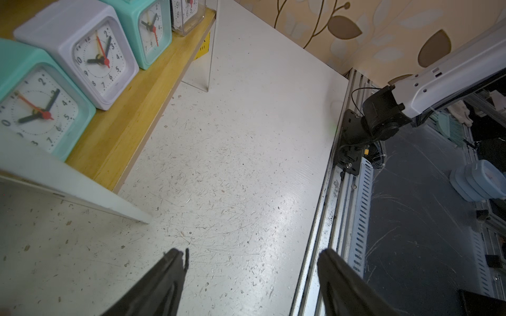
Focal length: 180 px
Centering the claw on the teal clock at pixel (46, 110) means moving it 146 mm to the left and 60 mm up.
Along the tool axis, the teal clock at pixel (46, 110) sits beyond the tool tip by 64 mm.
